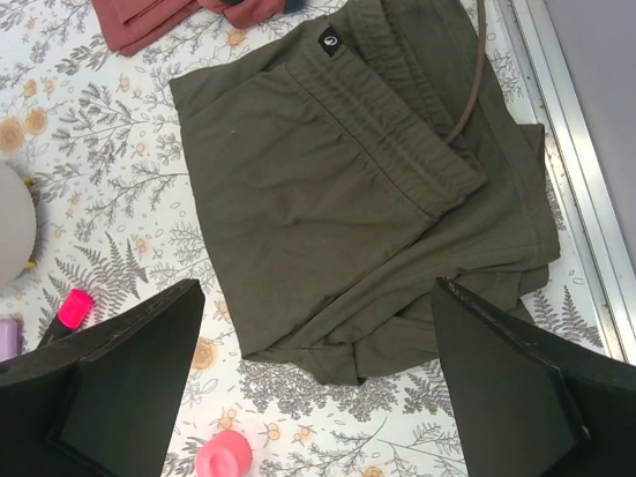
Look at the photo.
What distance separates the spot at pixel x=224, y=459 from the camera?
About 38.6 centimeters

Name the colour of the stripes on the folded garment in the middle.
No stripes; it's plain olive green.

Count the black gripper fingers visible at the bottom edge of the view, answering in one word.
Two

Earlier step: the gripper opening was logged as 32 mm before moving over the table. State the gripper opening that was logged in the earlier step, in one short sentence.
The gripper opening was logged as 32 mm.

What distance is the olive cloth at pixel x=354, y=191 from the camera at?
About 34.4 centimeters

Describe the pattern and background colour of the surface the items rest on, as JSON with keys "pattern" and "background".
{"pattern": "flowers and leaves", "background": "white"}

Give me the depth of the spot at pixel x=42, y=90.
About 48.2 centimeters

